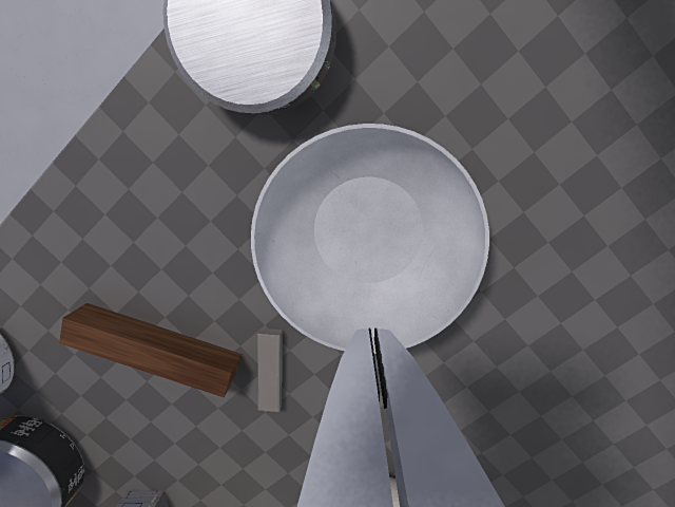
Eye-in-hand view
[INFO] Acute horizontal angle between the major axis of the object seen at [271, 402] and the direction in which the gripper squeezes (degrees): 88
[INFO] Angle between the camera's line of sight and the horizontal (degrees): 73
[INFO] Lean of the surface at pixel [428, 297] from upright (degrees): 41
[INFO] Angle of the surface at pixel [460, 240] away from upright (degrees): 39
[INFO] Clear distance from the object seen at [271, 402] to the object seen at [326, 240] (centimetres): 3.6
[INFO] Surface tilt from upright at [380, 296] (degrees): 50
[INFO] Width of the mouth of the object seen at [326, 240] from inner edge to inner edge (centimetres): 12.4
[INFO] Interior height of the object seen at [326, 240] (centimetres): 3.7
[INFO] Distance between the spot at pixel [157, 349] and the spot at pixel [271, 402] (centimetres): 8.5
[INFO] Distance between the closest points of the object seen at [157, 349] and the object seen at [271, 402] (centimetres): 1.4
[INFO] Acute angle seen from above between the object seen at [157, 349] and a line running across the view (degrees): 18
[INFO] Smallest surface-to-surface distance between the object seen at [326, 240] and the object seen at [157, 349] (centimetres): 6.3
